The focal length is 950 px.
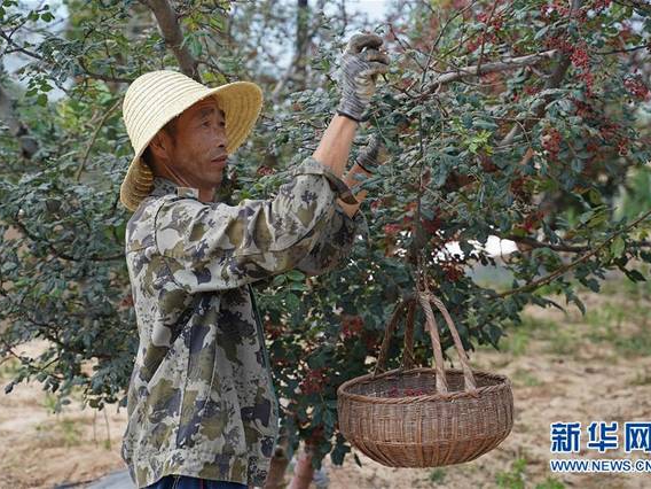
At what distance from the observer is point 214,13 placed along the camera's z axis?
303 cm

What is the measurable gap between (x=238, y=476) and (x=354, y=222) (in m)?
0.60

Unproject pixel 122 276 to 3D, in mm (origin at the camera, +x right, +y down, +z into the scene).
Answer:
(-715, 111, 3332)

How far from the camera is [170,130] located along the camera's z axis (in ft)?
6.65

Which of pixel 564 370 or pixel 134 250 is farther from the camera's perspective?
pixel 564 370

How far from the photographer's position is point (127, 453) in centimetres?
206

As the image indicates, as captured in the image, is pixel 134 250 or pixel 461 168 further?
pixel 461 168

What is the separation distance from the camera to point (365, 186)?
7.41ft

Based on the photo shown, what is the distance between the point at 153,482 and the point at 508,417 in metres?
0.77

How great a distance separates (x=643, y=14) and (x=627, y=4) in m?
0.10

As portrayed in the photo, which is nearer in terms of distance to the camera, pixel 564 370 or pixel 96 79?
pixel 96 79

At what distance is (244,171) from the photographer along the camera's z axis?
3002 mm

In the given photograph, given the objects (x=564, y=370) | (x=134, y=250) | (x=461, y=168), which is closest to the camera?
(x=134, y=250)

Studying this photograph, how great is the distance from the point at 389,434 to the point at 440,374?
6.7 inches

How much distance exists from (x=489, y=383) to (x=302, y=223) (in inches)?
34.6

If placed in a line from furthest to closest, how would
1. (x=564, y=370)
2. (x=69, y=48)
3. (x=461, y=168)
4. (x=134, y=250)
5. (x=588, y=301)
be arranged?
1. (x=588, y=301)
2. (x=564, y=370)
3. (x=69, y=48)
4. (x=461, y=168)
5. (x=134, y=250)

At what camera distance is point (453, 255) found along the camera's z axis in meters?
3.00

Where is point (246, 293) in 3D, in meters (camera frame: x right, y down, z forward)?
(-0.16, 0.10, 2.00)

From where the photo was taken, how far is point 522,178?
2798mm

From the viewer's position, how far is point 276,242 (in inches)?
65.5

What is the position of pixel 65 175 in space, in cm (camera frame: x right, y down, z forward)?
(-95, -26, 349)

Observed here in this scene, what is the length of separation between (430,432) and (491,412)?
0.14 metres

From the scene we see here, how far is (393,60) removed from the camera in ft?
8.47
